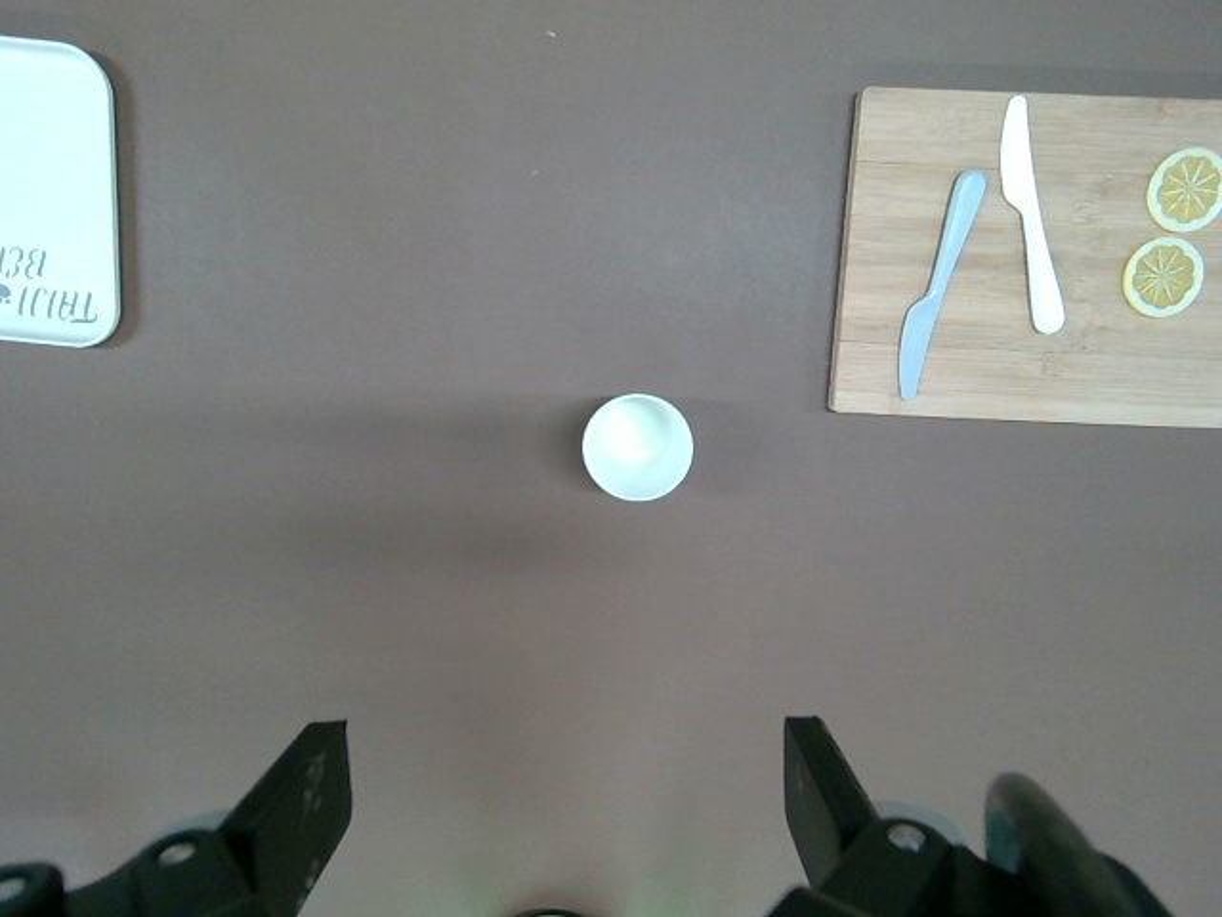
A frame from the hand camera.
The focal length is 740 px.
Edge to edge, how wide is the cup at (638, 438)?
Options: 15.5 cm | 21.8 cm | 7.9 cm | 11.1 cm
7.9 cm
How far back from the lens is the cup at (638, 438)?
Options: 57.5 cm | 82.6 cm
57.5 cm
